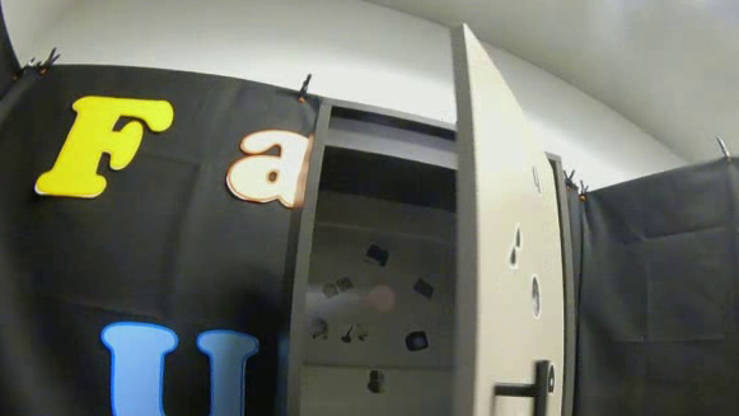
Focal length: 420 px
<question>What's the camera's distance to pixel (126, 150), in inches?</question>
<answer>around 32.7 in</answer>
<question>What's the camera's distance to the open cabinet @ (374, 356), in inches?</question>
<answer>around 27.3 in</answer>
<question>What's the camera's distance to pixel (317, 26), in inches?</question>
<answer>around 52.4 in</answer>
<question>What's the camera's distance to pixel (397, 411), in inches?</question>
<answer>around 25.9 in</answer>
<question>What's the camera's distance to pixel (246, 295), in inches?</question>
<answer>around 31.7 in</answer>
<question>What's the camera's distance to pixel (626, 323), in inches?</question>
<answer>around 44.9 in</answer>
